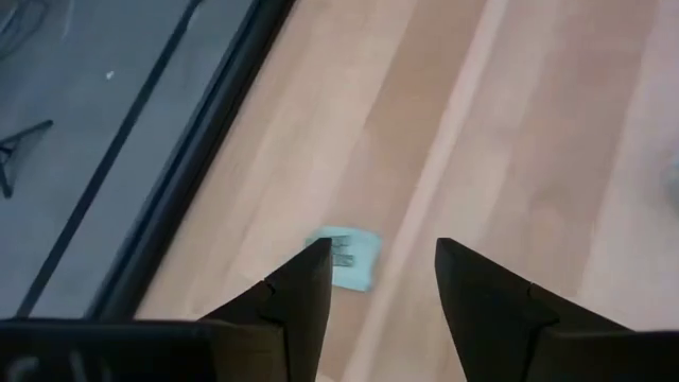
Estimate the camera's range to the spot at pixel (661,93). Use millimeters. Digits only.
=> 188
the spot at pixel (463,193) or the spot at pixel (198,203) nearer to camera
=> spot at pixel (463,193)
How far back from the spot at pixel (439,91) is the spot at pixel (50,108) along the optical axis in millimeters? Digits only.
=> 1433
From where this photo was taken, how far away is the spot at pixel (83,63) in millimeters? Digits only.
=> 1691
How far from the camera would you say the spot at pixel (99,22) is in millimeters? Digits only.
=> 1756
